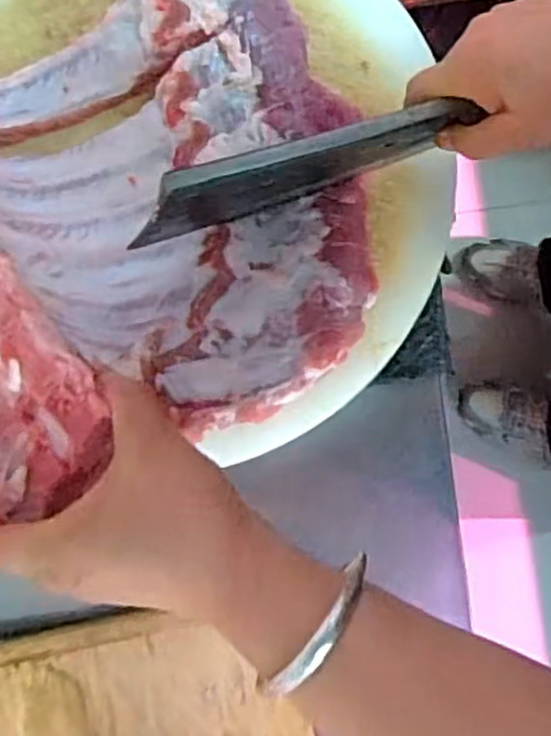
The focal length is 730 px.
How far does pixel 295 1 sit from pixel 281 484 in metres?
0.35

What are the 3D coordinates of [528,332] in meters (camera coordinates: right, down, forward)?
(0.417, -0.062, 1.182)

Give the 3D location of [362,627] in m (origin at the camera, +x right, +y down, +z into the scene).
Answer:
(0.037, 0.102, 0.319)

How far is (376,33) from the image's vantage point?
18.68 inches

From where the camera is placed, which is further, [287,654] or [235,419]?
[235,419]

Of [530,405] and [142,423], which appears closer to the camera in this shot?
[142,423]

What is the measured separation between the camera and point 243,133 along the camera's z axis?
17.85 inches

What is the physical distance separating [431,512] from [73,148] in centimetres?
35.8

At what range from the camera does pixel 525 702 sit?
11.65 inches

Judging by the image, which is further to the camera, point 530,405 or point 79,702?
point 530,405

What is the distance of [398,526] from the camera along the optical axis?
0.55 meters

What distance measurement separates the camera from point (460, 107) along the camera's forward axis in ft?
1.22

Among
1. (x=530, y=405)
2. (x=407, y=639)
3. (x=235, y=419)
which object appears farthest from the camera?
(x=530, y=405)

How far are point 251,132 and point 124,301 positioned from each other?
0.13 metres

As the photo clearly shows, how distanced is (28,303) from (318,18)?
27.8 cm

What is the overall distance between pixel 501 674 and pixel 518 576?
3.120ft

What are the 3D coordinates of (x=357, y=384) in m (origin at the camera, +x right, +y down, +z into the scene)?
(0.054, 0.008, 0.479)

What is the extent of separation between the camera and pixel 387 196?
1.555 feet

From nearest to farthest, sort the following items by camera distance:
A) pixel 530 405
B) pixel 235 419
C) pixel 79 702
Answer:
pixel 235 419
pixel 79 702
pixel 530 405

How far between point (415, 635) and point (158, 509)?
121 millimetres

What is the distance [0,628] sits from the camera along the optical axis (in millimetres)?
576

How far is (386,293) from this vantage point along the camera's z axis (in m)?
0.47

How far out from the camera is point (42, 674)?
0.52 metres
